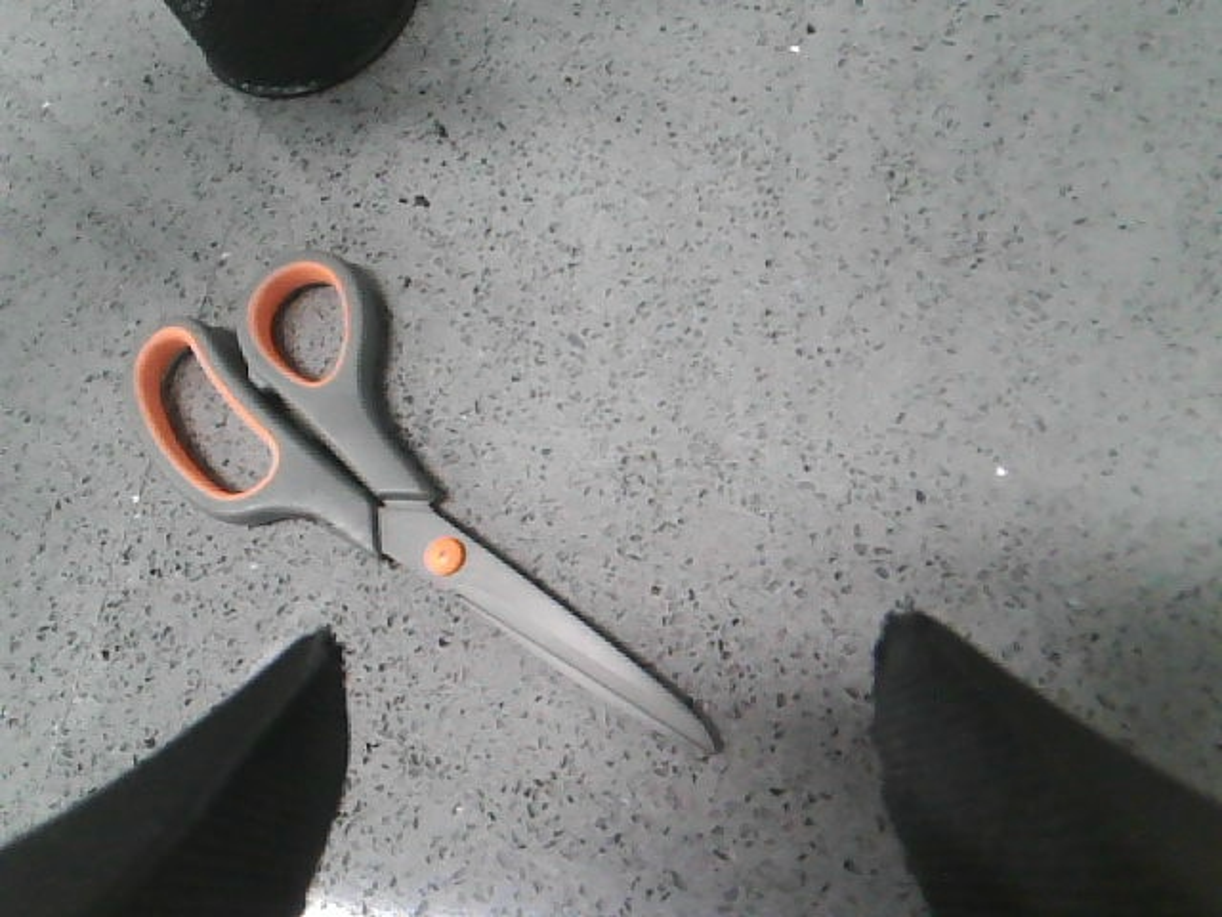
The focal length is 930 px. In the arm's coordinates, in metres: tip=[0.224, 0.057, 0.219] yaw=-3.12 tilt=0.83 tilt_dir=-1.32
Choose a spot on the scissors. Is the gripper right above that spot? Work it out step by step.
Scissors: at (340, 472)
Going straight down, the gripper lands at: (741, 772)
Error right in the image ≈ -0.099 m
Error up in the image ≈ 0.080 m
Image right, in the arm's axes = (cos(yaw), sin(yaw)) = (cos(-3.12), sin(-3.12)) = (-1.000, -0.022)
Image up, in the arm's axes = (-sin(yaw), cos(yaw)) = (0.022, -1.000)
Move = error right × image right + error up × image up = -0.099 × (-1.000, -0.022) + 0.080 × (0.022, -1.000) = (0.101, -0.078) m
Goal = tip + move = (0.224, 0.057) + (0.101, -0.078) = (0.325, -0.021) m
Distance to move = √(0.101² + (-0.078)²) = 0.128 m
Lined up (within 0.02 m)? 0.128 ≥ 0.02, so no
